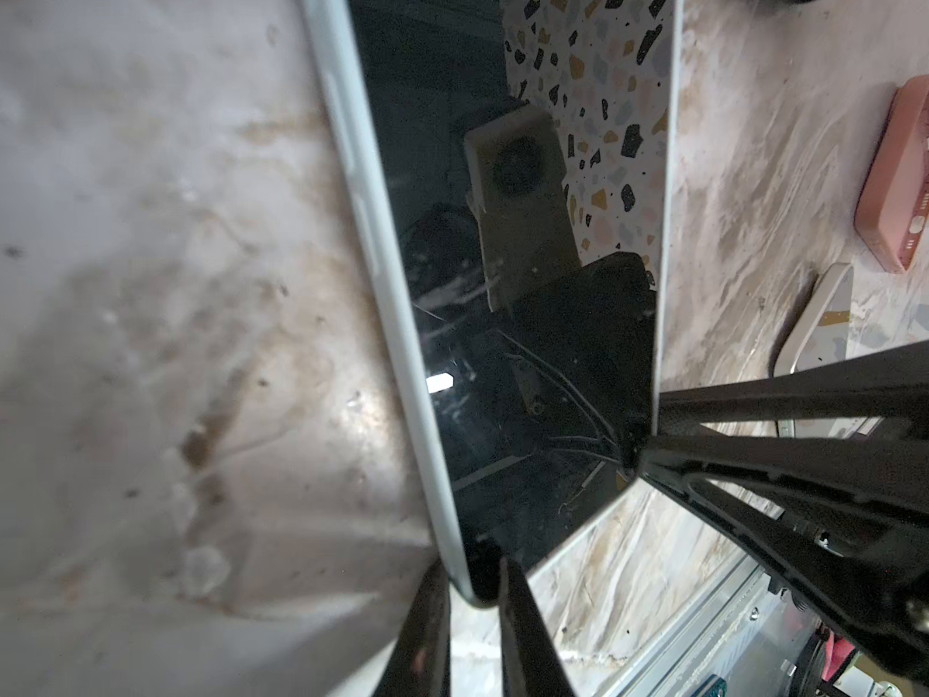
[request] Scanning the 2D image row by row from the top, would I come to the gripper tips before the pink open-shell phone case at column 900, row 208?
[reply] no
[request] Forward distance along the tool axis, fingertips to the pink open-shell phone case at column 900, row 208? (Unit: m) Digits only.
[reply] 0.230
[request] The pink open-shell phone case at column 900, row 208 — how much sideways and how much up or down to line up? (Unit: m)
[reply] right: 0.303 / up: 0.055
